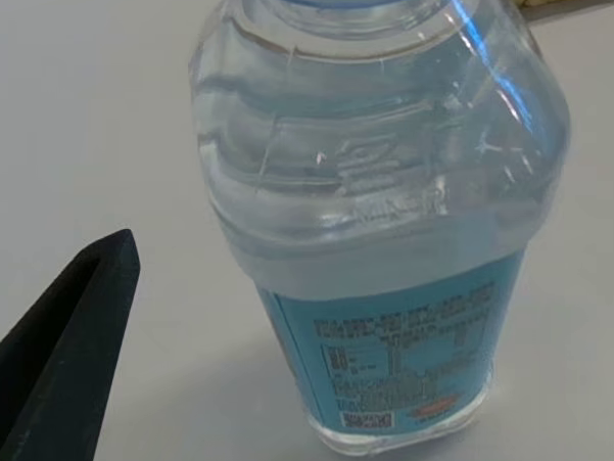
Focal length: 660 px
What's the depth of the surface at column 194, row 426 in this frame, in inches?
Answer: 8.2 inches
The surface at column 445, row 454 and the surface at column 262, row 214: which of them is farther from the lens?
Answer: the surface at column 445, row 454
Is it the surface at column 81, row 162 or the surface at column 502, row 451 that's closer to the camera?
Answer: the surface at column 502, row 451
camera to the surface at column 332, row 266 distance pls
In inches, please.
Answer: 3.9 inches
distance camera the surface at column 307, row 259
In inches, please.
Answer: 3.8 inches
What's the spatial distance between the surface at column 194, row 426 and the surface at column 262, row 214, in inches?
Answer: 5.2 inches
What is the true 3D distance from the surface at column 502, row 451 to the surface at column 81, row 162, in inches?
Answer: 7.7 inches
